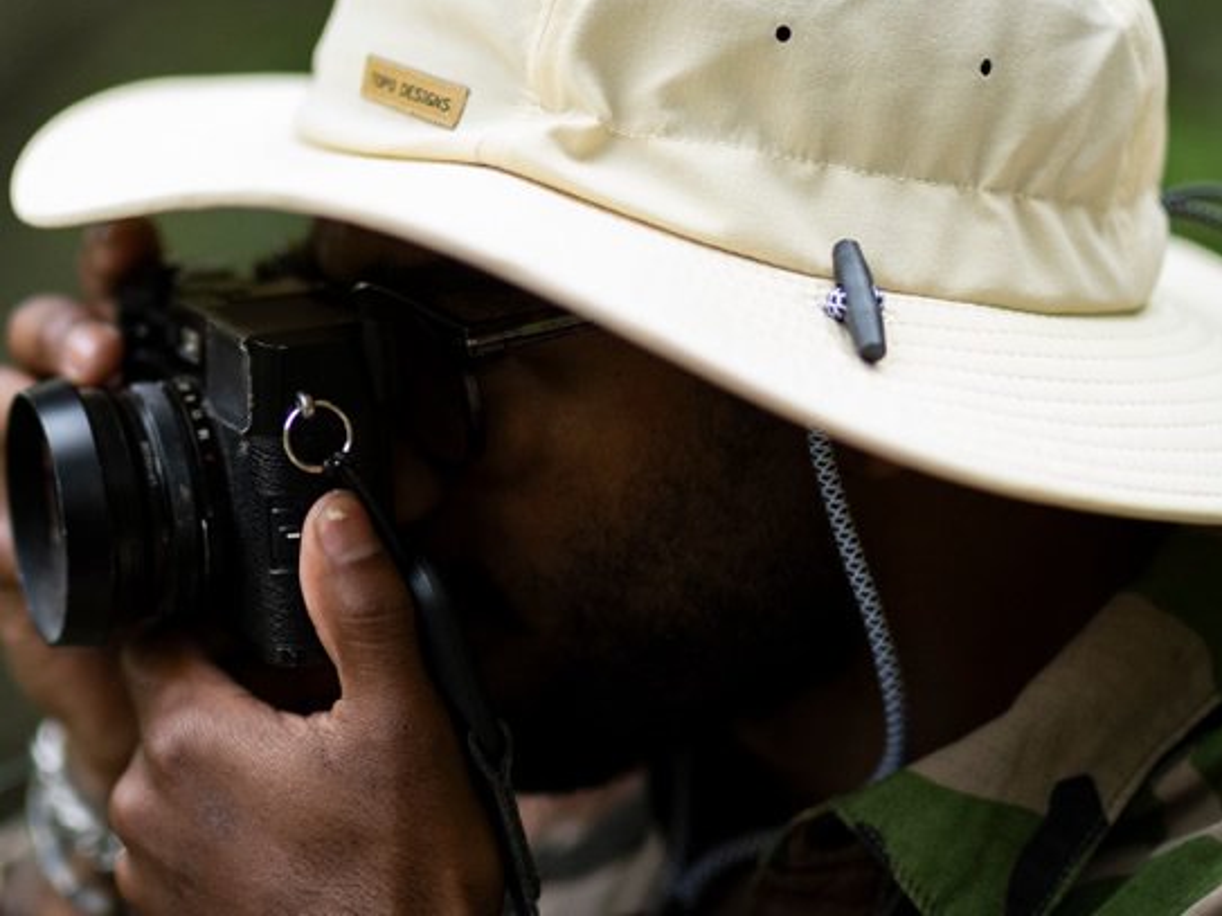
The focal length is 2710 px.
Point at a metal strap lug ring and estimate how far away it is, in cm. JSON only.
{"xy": [309, 412], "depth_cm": 64.5}
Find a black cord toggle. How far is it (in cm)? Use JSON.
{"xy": [858, 302], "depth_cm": 58.8}
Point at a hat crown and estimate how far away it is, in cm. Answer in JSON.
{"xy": [777, 14], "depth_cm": 61.2}
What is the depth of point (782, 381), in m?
0.56
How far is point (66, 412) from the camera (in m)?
0.67
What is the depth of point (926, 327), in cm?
60.9
